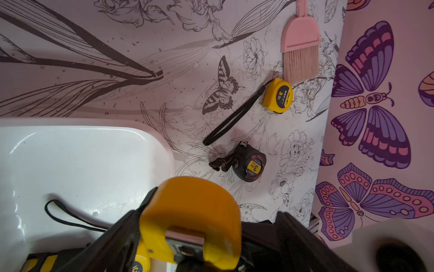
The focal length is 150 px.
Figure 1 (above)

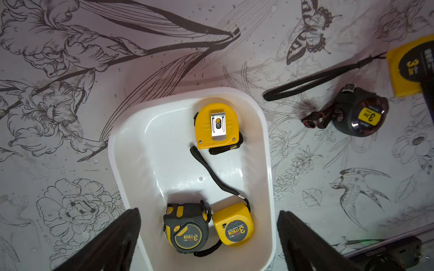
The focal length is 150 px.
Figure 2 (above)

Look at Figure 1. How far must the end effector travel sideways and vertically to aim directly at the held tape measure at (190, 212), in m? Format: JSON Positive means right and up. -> {"right_m": -0.010, "up_m": 0.024}
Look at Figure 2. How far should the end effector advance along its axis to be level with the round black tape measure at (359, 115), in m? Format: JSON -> {"value_m": 0.130}
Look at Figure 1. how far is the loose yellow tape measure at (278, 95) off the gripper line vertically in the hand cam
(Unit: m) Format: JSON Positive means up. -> {"up_m": 0.022}
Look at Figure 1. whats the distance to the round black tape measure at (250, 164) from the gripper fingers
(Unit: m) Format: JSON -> {"value_m": 0.179}
